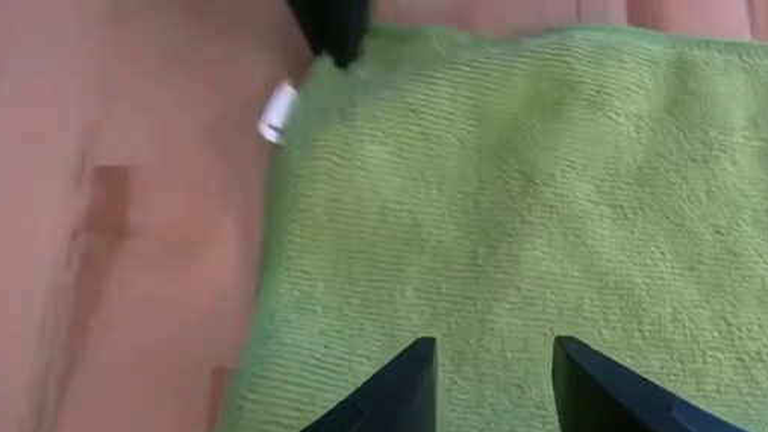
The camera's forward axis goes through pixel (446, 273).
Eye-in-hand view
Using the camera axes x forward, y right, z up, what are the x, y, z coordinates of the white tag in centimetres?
(16.3, -5.8, 5.5)
